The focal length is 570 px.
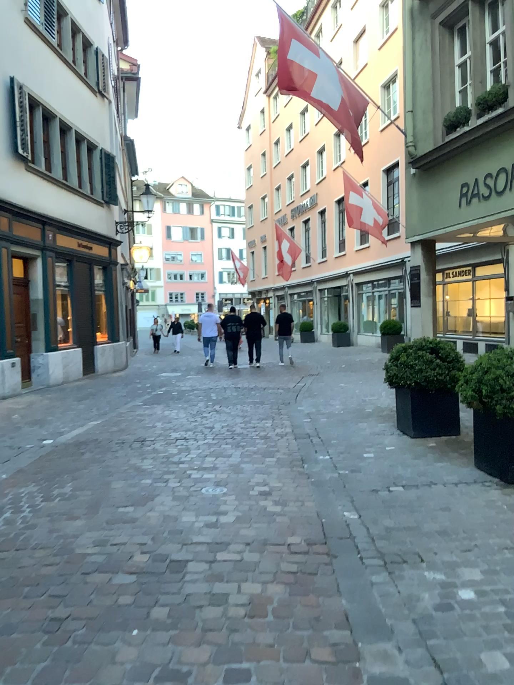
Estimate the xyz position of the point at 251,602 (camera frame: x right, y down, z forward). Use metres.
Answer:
(-0.02, 1.19, 2.55)

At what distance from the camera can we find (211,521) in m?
3.52

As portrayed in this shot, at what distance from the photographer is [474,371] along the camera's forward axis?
14.6ft

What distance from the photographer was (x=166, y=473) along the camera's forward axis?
180 inches

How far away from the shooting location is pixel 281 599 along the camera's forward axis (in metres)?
2.58

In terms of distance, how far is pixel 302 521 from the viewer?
356cm

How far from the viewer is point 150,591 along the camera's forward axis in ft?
8.63

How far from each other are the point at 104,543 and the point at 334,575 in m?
1.30

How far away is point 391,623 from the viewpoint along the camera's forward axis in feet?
7.87

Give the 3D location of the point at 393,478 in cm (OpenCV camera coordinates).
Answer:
(106, 111, 441)

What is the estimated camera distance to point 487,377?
163 inches

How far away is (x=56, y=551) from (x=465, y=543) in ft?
7.42

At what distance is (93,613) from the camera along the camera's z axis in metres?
2.44

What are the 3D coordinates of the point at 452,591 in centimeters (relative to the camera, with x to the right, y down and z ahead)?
(91, 119, 264)
